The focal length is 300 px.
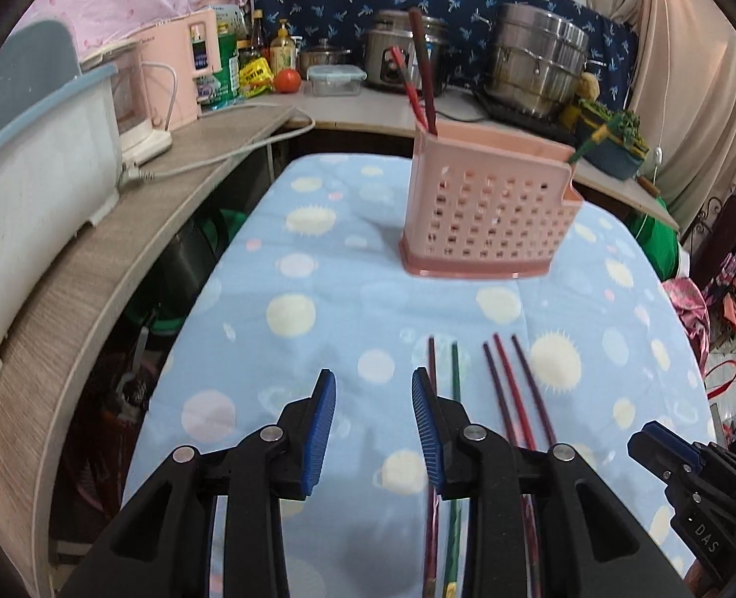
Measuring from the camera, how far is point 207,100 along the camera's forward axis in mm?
531

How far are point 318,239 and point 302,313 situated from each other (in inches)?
4.15

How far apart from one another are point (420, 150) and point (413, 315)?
0.485 feet

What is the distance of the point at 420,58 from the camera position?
0.155m

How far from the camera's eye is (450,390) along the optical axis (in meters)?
0.231

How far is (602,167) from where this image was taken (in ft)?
1.850

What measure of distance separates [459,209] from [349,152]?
42.0 cm

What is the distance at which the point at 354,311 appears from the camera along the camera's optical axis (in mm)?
276

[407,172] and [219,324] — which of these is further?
[407,172]

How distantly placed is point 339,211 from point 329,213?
0.51 inches

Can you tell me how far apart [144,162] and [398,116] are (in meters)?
0.501

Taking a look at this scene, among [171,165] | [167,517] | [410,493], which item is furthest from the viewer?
[171,165]

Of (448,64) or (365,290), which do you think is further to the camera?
(448,64)

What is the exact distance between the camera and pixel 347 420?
0.697 feet

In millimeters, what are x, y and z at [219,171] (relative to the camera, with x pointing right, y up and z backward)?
(-185, 158, -317)

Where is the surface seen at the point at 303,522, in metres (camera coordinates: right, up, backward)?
(-0.044, -0.152, -0.160)

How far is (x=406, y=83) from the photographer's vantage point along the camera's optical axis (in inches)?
8.38

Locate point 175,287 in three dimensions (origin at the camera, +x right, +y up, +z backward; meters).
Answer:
(-0.341, 0.020, -0.455)

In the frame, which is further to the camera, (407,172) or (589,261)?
(407,172)

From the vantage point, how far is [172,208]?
0.861ft

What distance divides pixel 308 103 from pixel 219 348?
0.621m

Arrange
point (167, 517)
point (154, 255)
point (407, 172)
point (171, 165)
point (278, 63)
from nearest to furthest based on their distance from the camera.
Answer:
point (167, 517) → point (154, 255) → point (171, 165) → point (407, 172) → point (278, 63)

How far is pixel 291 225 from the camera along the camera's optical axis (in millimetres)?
354
